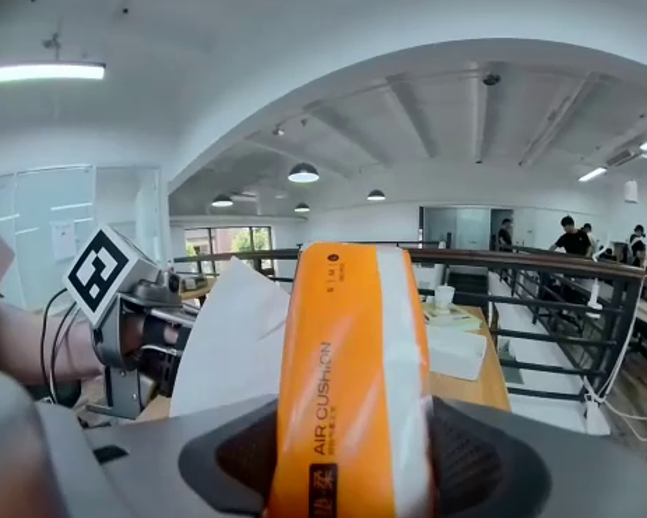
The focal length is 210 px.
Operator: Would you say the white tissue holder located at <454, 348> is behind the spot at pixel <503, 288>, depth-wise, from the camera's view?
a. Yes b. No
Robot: b.
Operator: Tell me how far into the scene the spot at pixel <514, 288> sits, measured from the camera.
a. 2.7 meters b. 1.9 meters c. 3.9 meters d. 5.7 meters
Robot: a.
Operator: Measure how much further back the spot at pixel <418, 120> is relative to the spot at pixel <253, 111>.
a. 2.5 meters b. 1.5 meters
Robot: a.
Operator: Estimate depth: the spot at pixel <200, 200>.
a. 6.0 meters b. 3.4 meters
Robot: a.
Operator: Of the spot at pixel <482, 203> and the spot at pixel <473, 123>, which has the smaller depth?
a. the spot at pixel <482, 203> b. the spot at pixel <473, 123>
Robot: b.
